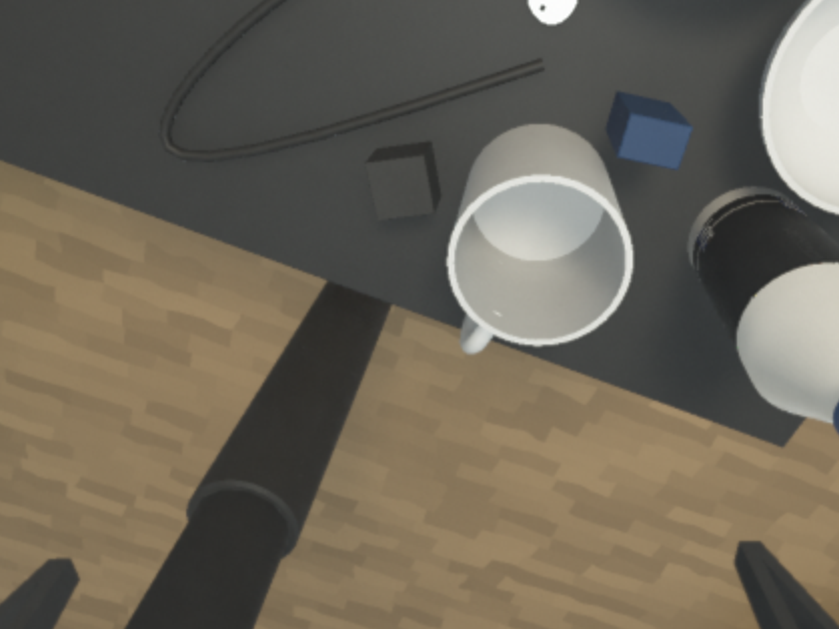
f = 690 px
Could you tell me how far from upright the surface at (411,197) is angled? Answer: 90°.
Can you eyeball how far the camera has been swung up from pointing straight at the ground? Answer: 29°.
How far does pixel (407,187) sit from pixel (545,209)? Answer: 0.087 meters.
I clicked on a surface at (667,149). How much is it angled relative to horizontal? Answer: 0°.
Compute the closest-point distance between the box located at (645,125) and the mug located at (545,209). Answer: 0.012 meters.
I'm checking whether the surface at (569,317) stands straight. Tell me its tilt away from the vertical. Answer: 0°.
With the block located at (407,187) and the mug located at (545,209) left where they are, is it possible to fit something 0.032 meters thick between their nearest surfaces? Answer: No.
